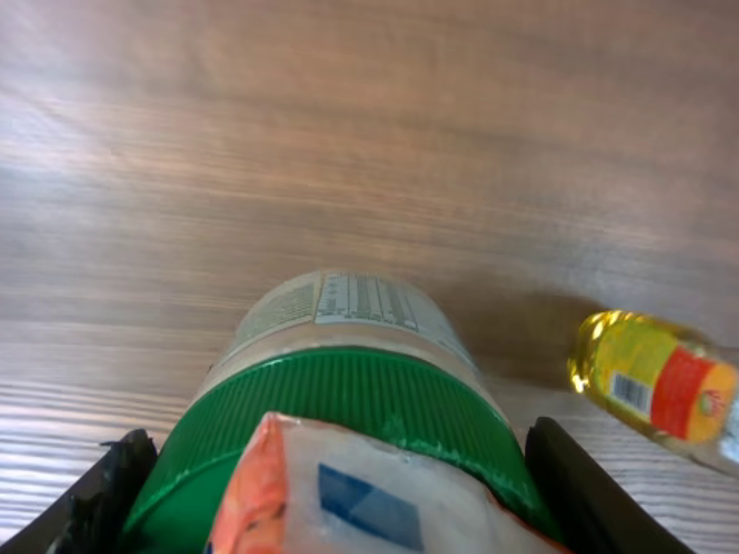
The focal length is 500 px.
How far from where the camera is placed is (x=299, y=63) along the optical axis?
28.6 cm

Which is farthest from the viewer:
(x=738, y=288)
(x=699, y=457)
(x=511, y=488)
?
(x=738, y=288)

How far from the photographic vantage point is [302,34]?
28.5cm

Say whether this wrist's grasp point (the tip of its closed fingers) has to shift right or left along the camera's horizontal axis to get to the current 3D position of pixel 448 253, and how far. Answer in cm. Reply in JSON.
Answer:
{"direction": "right", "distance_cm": 5.2}

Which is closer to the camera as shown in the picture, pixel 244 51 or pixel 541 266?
pixel 244 51

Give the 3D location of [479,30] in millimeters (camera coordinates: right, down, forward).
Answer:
(66, -149, 301)

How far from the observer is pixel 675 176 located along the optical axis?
13.12 inches

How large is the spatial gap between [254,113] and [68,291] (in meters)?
0.147

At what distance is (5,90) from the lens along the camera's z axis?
26.2 centimetres

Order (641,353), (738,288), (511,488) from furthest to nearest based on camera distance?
1. (738,288)
2. (641,353)
3. (511,488)

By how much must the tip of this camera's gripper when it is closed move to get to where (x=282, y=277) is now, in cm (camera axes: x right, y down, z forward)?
(-4.9, -3.4, 20.3)

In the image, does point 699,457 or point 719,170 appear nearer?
point 699,457

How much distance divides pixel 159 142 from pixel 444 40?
0.176 m

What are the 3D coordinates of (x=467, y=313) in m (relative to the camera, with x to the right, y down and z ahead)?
(0.062, 0.023, 0.320)

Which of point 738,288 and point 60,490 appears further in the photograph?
point 738,288

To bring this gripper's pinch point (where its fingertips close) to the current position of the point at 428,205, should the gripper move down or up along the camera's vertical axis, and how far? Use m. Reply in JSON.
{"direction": "up", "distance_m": 0.078}

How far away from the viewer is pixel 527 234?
32.0cm

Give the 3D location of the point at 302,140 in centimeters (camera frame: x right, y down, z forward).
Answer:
(-3.9, -7.9, 29.1)

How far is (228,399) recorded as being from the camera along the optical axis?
0.072 metres

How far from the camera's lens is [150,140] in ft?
0.911

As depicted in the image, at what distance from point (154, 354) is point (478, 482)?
0.875ft

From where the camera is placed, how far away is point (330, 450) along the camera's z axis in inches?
2.36

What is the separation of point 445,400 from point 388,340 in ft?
0.049

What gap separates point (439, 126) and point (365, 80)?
52mm

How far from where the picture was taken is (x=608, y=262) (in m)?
0.332

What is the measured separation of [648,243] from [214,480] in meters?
0.343

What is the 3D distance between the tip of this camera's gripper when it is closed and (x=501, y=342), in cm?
24.7
